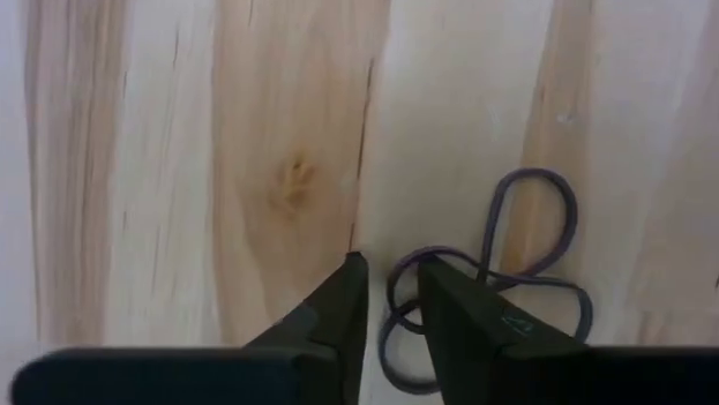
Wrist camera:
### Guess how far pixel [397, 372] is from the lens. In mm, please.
121

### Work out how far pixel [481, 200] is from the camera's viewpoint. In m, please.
0.111

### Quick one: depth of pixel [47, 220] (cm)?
9.7

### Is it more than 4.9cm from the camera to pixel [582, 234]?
yep

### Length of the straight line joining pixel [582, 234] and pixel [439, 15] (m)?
0.080

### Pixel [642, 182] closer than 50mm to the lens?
nope

